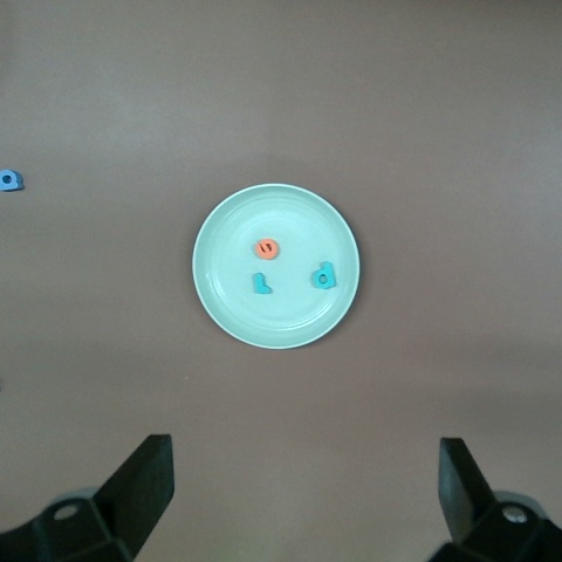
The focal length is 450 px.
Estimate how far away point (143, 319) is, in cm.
57.8
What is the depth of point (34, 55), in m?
0.532
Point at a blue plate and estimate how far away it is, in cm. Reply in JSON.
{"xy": [281, 303], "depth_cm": 56.8}
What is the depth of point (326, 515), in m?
0.615
